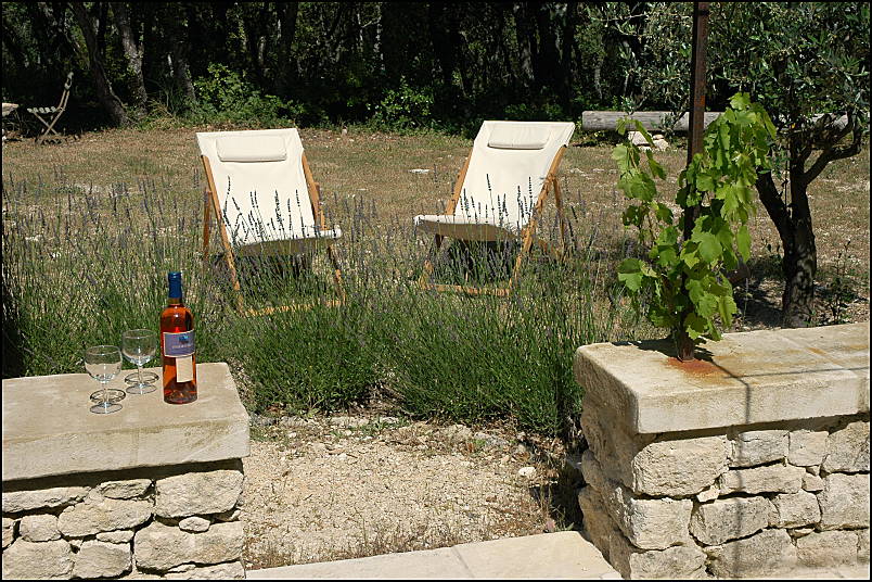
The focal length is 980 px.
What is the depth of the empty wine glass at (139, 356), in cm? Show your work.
Endpoints: (137, 328), (142, 394)
Physical size ~ 17.9 cm
Size in pixels = sqrt((142 - 137)**2 + (394 - 328)**2) = 66 px
Depth = focal length * physical size / size in pixels = 980 * 17.9 / 66 = 265.8 cm
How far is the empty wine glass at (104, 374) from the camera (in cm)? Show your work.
Endpoints: (102, 345), (102, 414)
Physical size ~ 18.4 cm
Size in pixels = 414 - 345 = 69 px
Depth = focal length * physical size / size in pixels = 980 * 18.4 / 69 = 261.3 cm
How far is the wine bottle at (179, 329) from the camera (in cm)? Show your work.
Endpoints: (174, 271), (182, 404)
Physical size ~ 34.8 cm
Size in pixels = sqrt((182 - 174)**2 + (404 - 271)**2) = 133 px
Depth = focal length * physical size / size in pixels = 980 * 34.8 / 133 = 256.4 cm
